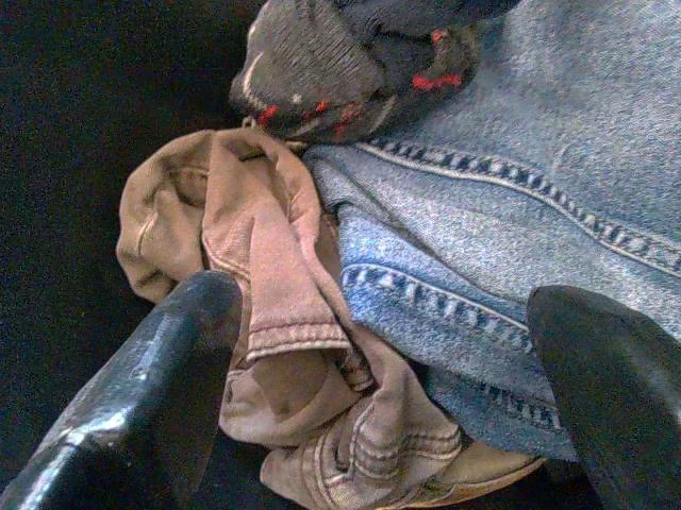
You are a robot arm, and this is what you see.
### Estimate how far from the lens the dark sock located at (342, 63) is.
5.6 inches.

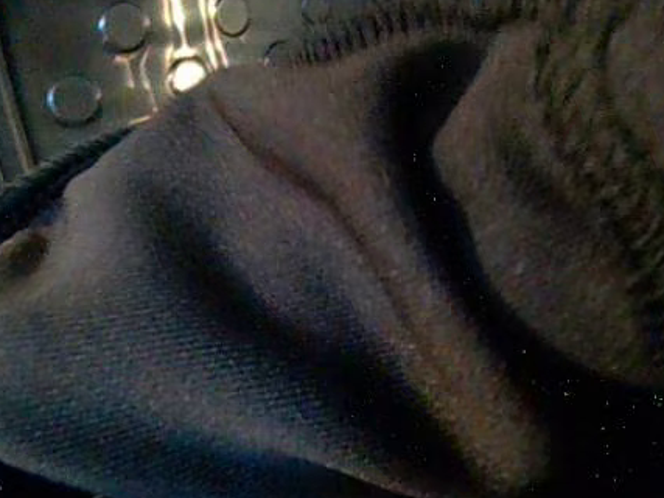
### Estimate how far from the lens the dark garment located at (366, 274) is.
2.4 inches.

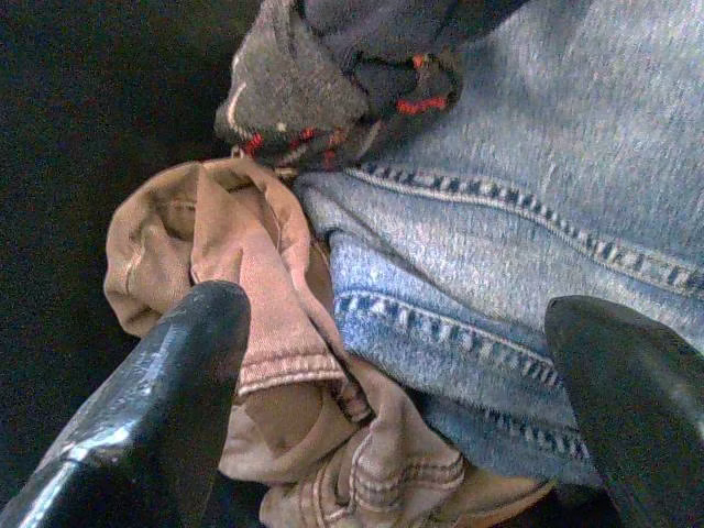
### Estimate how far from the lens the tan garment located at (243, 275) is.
5.9 inches.

